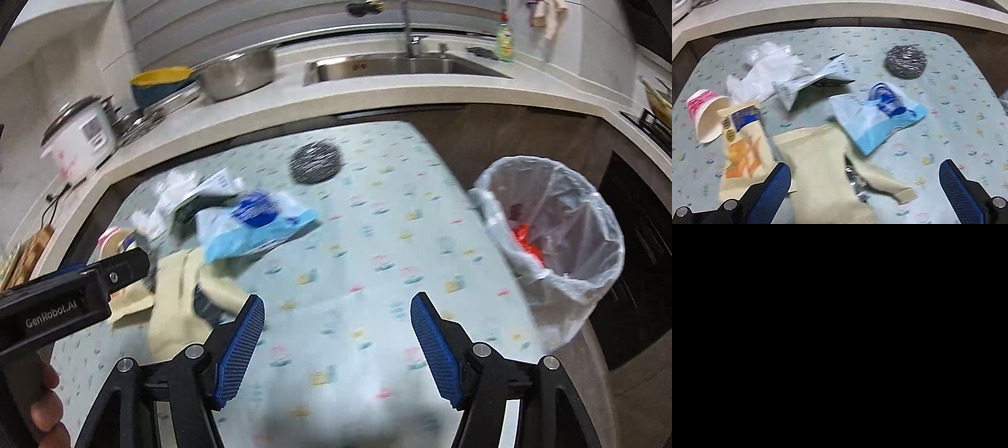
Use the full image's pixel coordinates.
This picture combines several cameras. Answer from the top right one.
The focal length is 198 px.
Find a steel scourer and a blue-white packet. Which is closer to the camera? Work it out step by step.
Steel scourer: at (906, 61), depth ≈ 32.8 cm
Blue-white packet: at (879, 116), depth ≈ 22.5 cm
Comparison: 22.5 < 32.8
Answer: blue-white packet
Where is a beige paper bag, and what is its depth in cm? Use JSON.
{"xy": [824, 180], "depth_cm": 19.3}
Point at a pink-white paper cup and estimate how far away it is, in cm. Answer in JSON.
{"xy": [705, 116], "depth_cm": 21.9}
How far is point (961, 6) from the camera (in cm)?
47.8
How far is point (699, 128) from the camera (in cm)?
21.3
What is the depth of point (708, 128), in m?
0.233
